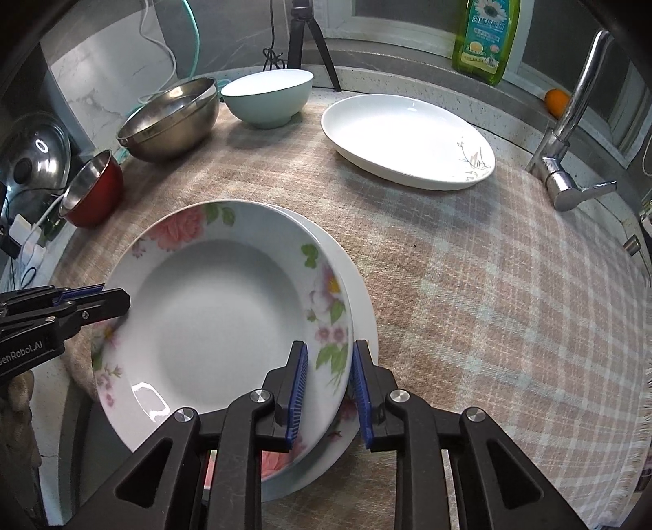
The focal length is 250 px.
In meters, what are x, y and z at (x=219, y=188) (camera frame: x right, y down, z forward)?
(-0.106, -0.094, 0.218)

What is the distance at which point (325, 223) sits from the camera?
0.190 m

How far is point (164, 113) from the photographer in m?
0.237

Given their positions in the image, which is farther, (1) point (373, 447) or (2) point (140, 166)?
(2) point (140, 166)

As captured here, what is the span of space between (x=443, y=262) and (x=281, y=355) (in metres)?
0.131

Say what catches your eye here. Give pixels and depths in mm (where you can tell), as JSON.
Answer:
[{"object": "deep floral plate", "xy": [212, 318], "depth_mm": 152}, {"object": "plain white plate", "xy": [362, 309], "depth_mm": 134}, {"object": "soap bottle", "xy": [484, 36]}, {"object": "orange", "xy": [556, 100]}, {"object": "faucet", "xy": [560, 181]}]

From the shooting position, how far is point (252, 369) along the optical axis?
5.48 inches

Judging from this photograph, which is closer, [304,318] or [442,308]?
[304,318]

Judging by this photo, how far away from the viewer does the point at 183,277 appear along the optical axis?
15.8 centimetres

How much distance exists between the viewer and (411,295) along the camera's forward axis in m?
0.165

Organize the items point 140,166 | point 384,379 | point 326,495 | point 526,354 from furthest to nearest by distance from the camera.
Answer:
point 140,166 → point 526,354 → point 326,495 → point 384,379

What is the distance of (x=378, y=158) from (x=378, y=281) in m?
0.131

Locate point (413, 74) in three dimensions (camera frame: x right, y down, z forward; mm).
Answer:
(144, -350, 294)

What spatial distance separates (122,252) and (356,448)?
0.276m

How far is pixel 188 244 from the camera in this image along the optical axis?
0.157 meters

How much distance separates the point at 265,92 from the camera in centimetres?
19.3

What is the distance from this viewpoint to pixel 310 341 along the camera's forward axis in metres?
0.132

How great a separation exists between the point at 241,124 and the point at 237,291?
0.248 m
